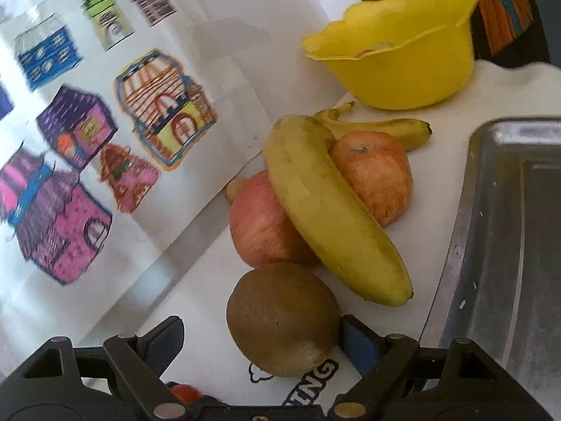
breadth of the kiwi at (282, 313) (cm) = 5.5
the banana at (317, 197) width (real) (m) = 0.031
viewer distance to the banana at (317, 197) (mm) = 131
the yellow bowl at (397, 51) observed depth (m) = 0.201
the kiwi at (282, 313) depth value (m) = 0.136
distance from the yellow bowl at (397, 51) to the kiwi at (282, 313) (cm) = 23.2
